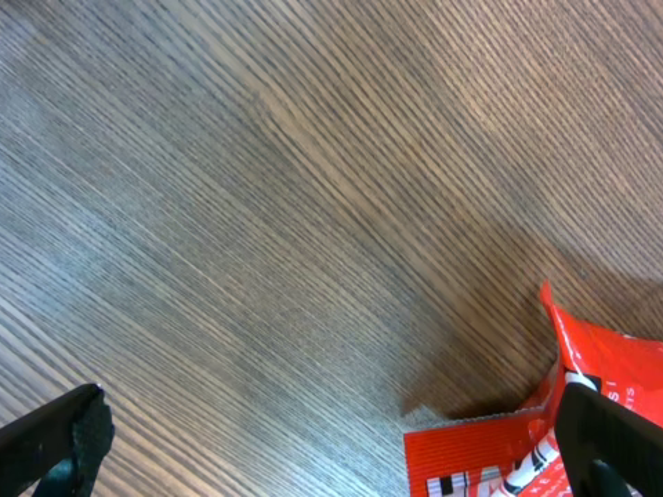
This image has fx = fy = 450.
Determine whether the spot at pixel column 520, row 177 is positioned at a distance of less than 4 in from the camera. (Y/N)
N.

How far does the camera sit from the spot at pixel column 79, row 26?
5.8 in.

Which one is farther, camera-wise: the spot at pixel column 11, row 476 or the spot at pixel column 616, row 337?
The spot at pixel column 616, row 337.

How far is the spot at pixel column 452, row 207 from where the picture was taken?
6.6 in.

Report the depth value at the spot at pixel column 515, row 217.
6.7 in.

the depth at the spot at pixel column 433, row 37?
5.9 in.

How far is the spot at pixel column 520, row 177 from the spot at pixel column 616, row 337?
3.1 in.

